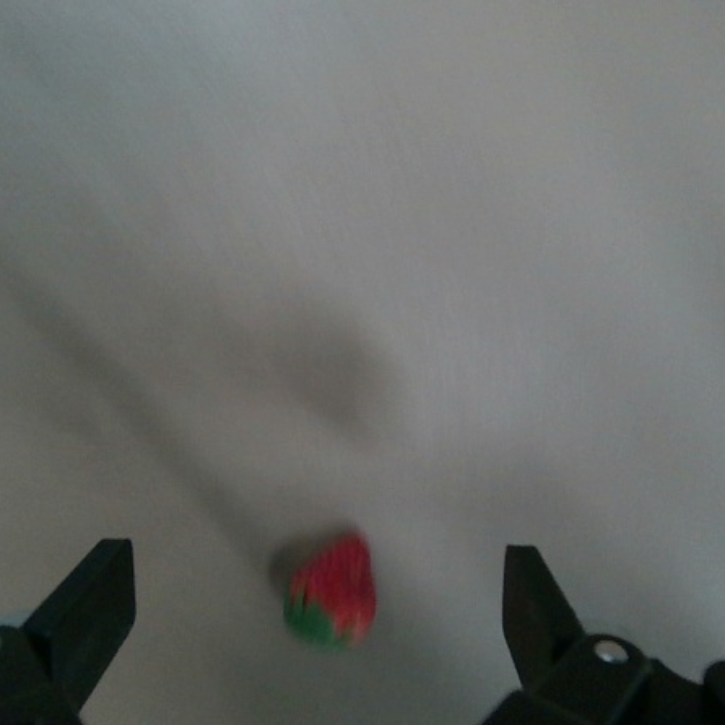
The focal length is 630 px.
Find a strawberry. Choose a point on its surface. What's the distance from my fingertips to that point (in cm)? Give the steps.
Where the fingertips would meet: at (319, 580), depth: about 16.4 cm
Strawberry: at (330, 602), depth: about 21.3 cm
Ahead = object depth - fingertip depth = 21.3 - 16.4 = 4.9 cm
Right of the fingertips: about 0.1 cm
Down from the fingertips: about 2.6 cm
Distance = sqrt(ahead^2 + right^2 + down^2) = sqrt(4.9^2 + 0.1^2 + 2.6^2) = 5.5 cm
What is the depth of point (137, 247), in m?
0.207
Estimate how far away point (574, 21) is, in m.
0.206
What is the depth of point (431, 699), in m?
0.241
